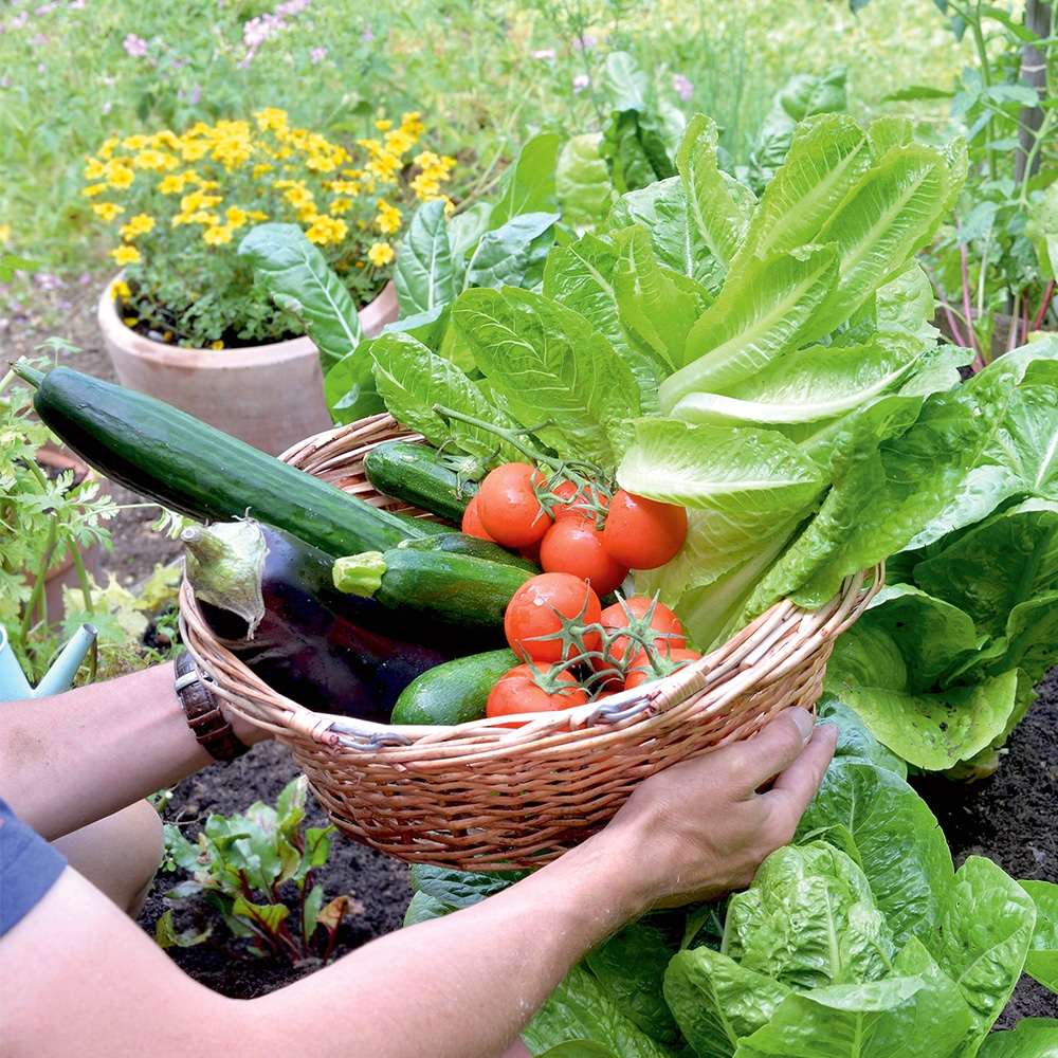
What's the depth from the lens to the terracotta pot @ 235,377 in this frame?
184.8 centimetres.
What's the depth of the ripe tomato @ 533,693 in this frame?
96.1 centimetres.
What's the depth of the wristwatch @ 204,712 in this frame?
112.4 centimetres.
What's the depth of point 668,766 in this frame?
96.1 centimetres.
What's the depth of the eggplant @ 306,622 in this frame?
100.8 centimetres.
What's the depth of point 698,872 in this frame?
97.6 centimetres.
